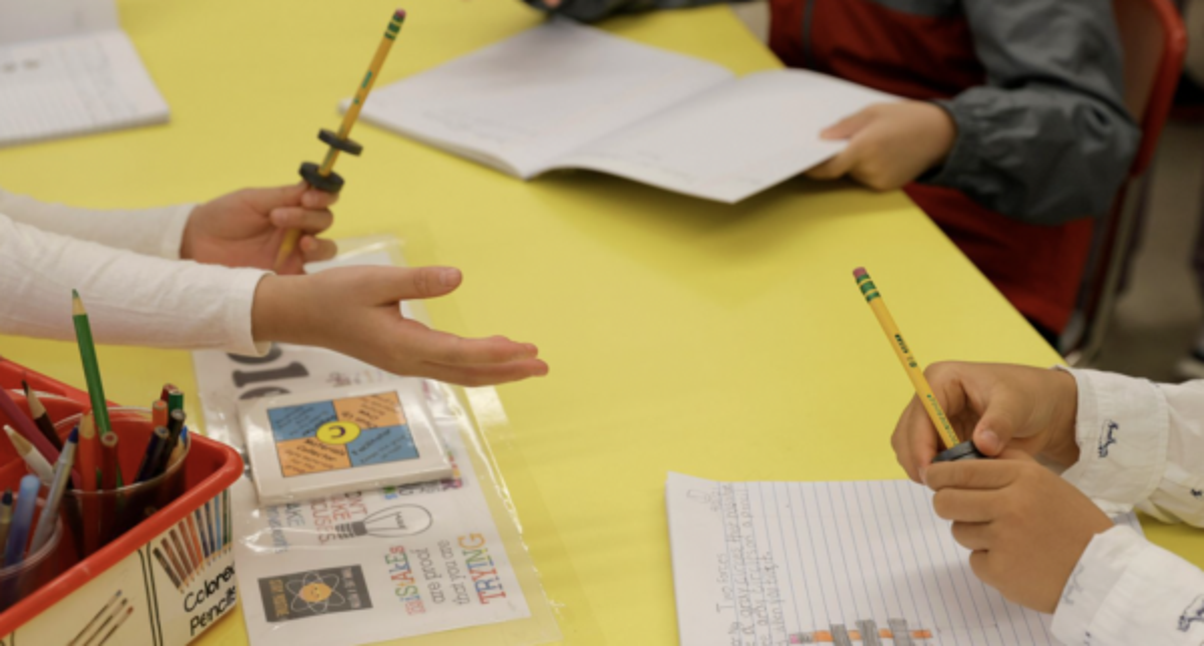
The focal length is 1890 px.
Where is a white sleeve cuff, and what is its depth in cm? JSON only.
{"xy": [1118, 440], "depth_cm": 105.9}
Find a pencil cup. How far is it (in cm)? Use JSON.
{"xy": [129, 494], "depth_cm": 91.3}
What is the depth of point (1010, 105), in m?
1.44
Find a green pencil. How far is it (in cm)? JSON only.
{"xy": [91, 364], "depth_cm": 91.0}
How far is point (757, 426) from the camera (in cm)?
111.8
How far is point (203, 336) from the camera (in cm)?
107.0
